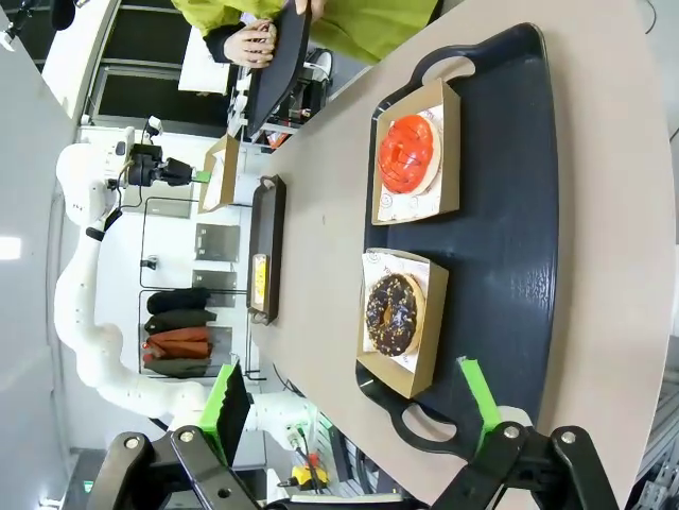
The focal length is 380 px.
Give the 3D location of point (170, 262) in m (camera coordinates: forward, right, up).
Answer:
(4.069, -1.928, 0.006)

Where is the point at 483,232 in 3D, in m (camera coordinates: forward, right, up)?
(0.346, 0.134, 0.029)

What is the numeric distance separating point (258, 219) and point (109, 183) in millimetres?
507

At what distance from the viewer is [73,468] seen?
3.185 meters

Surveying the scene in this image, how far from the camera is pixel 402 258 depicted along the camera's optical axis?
1.366 ft

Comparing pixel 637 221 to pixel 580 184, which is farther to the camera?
pixel 580 184

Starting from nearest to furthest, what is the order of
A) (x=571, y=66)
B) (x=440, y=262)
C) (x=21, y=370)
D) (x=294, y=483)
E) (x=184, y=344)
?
(x=571, y=66), (x=440, y=262), (x=294, y=483), (x=21, y=370), (x=184, y=344)

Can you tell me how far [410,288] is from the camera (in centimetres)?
40.0

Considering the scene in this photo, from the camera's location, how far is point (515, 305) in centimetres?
30.5

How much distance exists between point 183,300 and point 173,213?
101.6 centimetres

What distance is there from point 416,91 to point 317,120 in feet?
1.370

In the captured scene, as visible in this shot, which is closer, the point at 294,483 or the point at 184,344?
the point at 294,483

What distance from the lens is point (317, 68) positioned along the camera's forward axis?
10.819ft

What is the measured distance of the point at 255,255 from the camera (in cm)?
106.0

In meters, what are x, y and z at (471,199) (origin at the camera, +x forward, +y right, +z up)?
(0.361, 0.128, 0.063)

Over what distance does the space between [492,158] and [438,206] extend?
0.070m

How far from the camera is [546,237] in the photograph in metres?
0.279

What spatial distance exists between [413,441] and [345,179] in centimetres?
43.1

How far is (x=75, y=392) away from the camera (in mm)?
3390

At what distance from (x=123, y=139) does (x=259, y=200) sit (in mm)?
535

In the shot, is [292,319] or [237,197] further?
[237,197]

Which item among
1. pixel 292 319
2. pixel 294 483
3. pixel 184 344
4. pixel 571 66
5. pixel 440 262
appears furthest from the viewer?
pixel 184 344

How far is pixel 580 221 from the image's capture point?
25.4 centimetres
